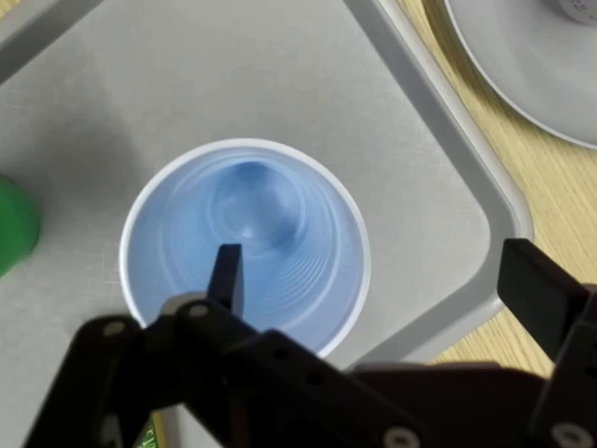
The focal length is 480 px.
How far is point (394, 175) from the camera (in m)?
0.292
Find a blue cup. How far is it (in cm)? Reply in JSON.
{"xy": [243, 192], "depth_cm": 29.0}
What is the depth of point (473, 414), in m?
0.082
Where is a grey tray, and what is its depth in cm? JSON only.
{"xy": [136, 66], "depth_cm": 27.6}
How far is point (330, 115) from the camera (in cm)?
28.4
